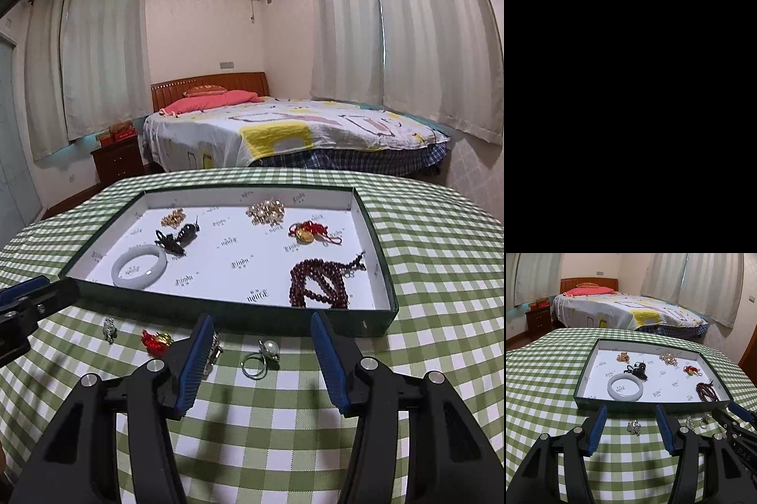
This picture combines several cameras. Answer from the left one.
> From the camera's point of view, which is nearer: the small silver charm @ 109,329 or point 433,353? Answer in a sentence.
Between the small silver charm @ 109,329 and point 433,353, the one more in the foreground is point 433,353.
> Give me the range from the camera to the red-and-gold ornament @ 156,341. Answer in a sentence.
The red-and-gold ornament @ 156,341 appears at a camera distance of 16.3cm.
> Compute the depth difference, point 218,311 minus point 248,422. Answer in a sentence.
Depth-wise, point 218,311 exceeds point 248,422 by 4.4cm.
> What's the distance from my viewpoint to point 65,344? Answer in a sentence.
In this image, the depth of point 65,344 is roughly 17.2cm.
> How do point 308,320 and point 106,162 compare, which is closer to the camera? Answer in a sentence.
In the depth comparison of point 308,320 and point 106,162, the closer one is point 308,320.
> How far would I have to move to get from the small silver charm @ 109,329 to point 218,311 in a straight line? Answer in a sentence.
As the crow flies, the small silver charm @ 109,329 to point 218,311 is 10.8cm.
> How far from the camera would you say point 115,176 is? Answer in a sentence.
The camera is separated from point 115,176 by 189.6cm.
